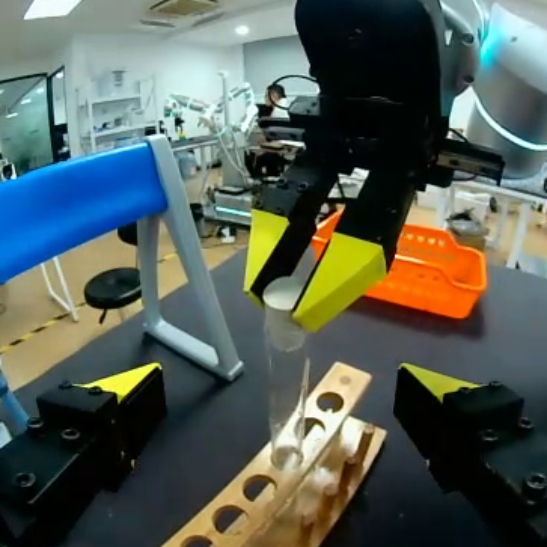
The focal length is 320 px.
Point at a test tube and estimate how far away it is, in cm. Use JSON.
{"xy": [284, 333], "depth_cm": 12.5}
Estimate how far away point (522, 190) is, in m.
1.332
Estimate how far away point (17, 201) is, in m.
0.177
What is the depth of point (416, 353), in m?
0.381
